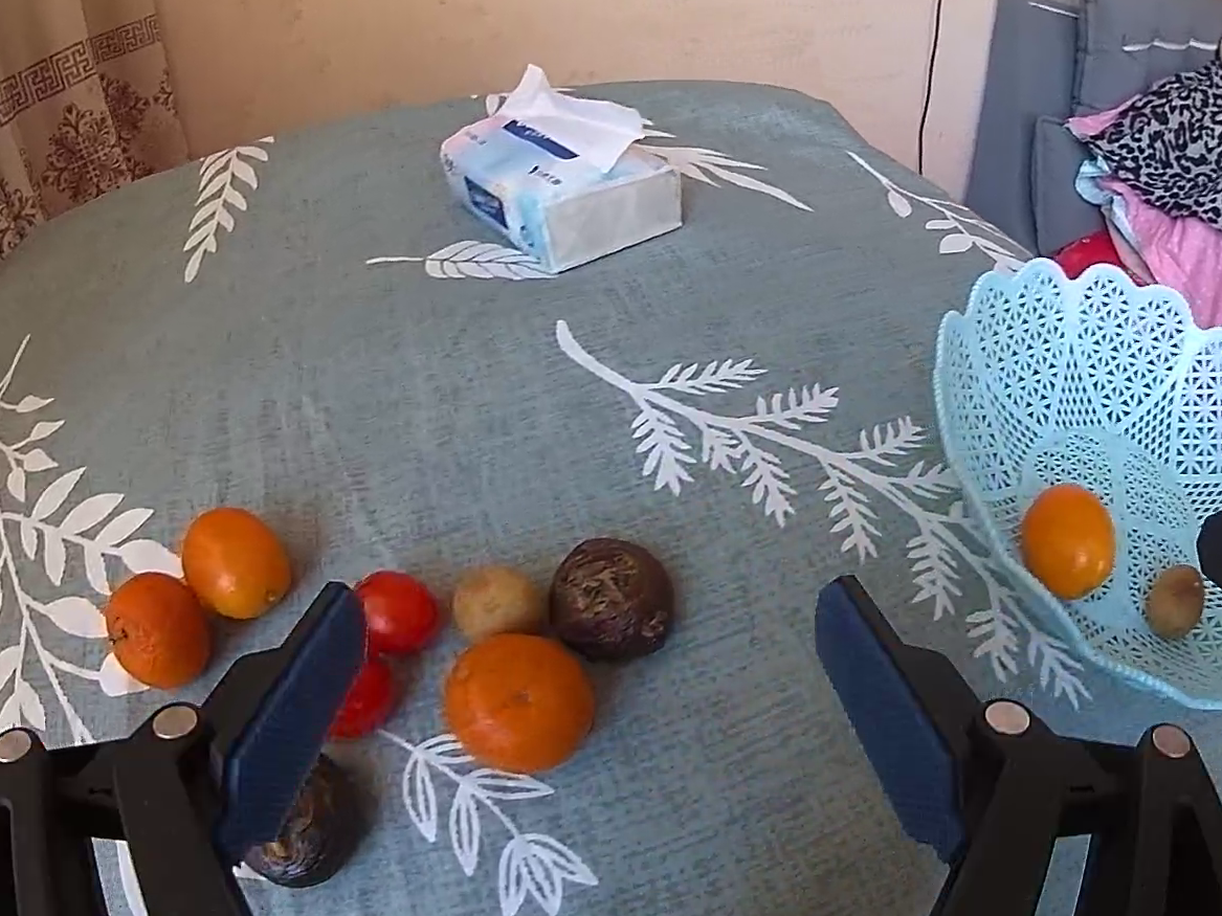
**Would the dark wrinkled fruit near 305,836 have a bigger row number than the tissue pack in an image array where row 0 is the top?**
yes

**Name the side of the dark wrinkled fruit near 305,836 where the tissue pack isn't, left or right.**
left

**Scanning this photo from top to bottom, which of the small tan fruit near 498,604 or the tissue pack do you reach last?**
the small tan fruit

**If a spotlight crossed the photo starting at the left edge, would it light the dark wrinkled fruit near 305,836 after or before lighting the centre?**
before

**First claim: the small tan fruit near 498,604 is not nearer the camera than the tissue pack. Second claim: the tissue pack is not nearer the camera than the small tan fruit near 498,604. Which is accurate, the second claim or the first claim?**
the second claim

